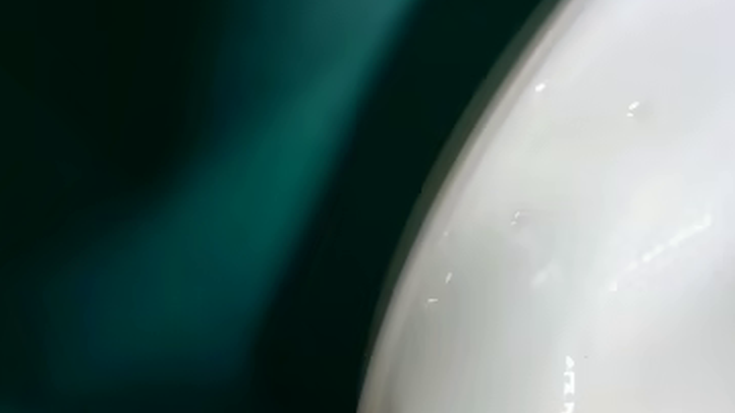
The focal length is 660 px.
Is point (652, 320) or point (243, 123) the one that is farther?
point (652, 320)

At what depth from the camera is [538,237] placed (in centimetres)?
8.7

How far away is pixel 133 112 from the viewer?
7.0cm

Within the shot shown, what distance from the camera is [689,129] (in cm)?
8.9

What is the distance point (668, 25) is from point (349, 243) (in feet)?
0.15

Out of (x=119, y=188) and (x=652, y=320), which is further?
(x=652, y=320)

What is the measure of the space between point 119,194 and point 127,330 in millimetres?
17

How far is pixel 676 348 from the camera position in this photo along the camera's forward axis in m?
0.10

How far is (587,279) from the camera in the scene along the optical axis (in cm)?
9.2

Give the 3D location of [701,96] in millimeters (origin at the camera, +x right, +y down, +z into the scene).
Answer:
(43, -14, 88)

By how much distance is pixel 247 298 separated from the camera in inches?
3.16

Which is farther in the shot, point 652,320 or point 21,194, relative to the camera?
point 652,320

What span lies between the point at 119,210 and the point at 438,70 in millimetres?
39

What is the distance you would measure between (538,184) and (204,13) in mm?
45

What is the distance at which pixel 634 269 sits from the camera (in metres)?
0.09

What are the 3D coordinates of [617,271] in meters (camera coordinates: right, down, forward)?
(0.035, 0.009, 0.093)

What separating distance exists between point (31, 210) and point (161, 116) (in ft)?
0.06

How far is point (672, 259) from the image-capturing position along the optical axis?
95mm

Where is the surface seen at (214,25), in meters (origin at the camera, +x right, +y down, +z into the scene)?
(-0.016, -0.018, 0.069)

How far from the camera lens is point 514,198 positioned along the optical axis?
0.277 feet

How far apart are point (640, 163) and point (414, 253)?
3.3 centimetres
